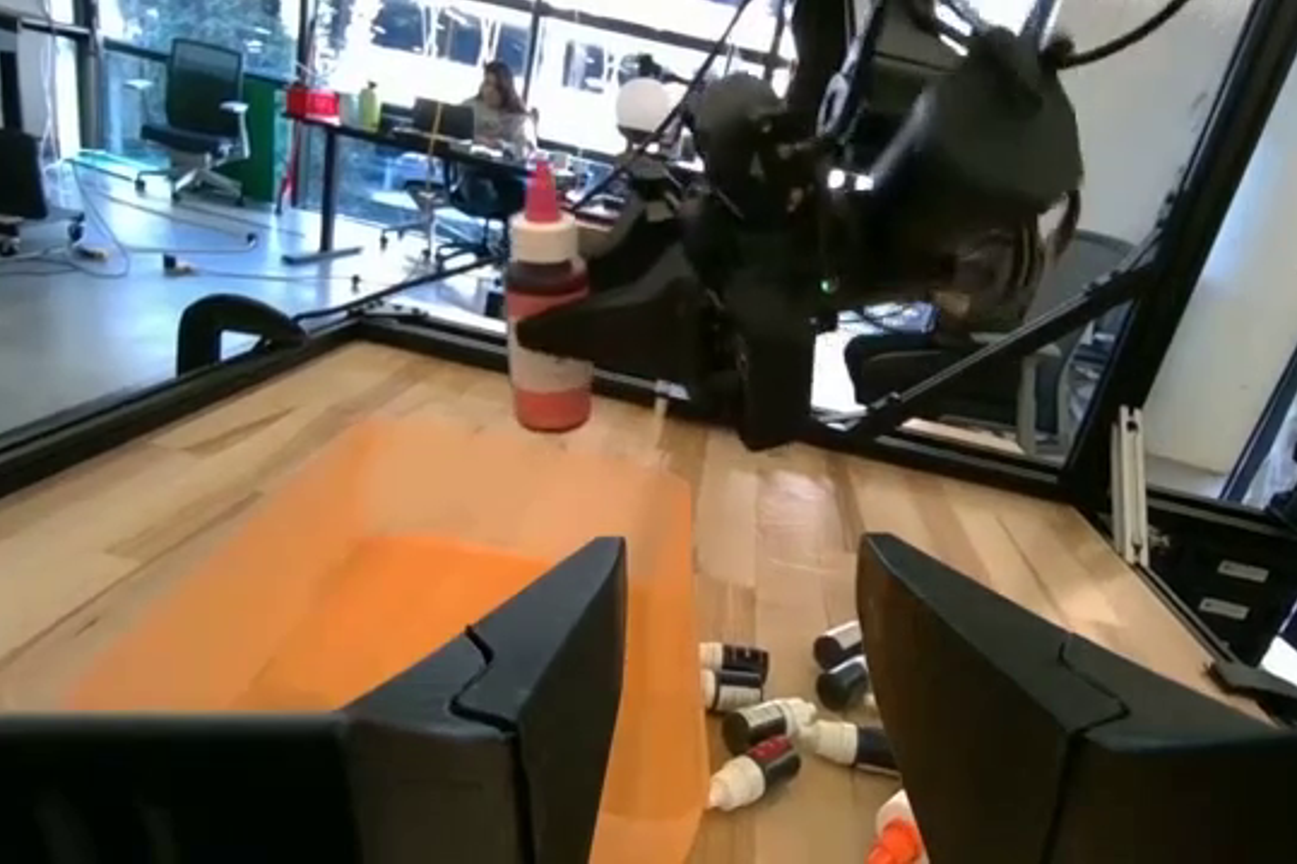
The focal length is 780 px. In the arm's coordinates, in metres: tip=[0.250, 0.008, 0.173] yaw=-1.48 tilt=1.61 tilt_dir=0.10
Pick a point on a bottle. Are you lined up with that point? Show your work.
Bottle: at (545, 273)
Spot straight below the gripper: below the picture
Error right in the picture ≈ -0.067 m
Error up in the picture ≈ 0.224 m
Picture right, in the arm's axes = (cos(yaw), sin(yaw)) = (cos(-1.48), sin(-1.48)) = (0.091, -0.996)
Picture up, in the arm's axes = (-sin(yaw), cos(yaw)) = (0.996, 0.091)
Move = error right * picture right + error up * picture up = -0.067 * (0.091, -0.996) + 0.224 * (0.996, 0.091) = (0.217, 0.087) m
New position = tip + move = (0.250, 0.008) + (0.217, 0.087) = (0.467, 0.095) m
Length of the move = sqrt(0.217^2 + 0.087^2) = 0.234 m
Lined up (within 0.02 m)? 0.234 >= 0.02, so no
